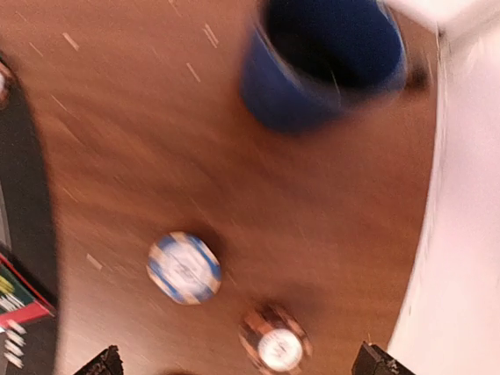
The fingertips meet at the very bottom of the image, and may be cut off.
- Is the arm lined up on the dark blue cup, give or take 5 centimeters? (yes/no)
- No.
